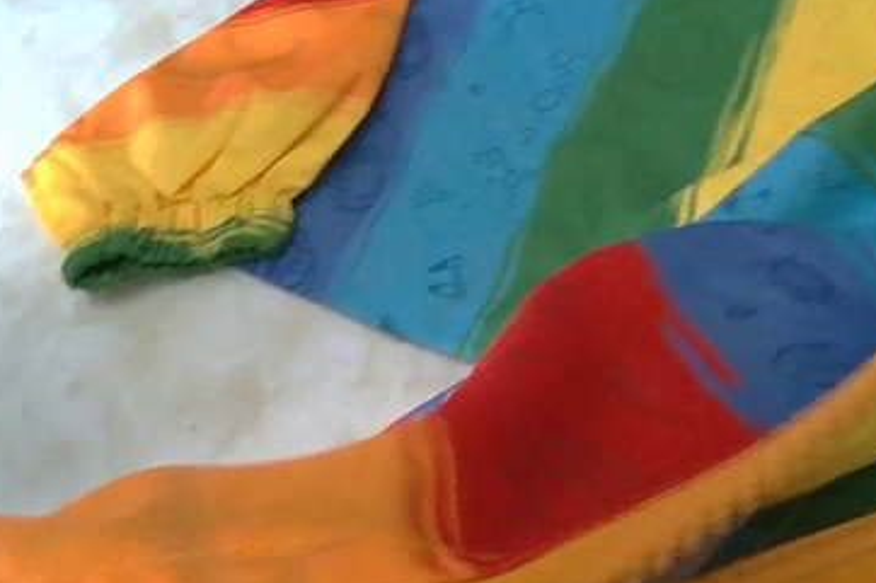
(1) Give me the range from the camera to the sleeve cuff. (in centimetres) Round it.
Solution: 32 centimeters
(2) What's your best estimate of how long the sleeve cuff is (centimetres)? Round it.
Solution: 13 centimeters
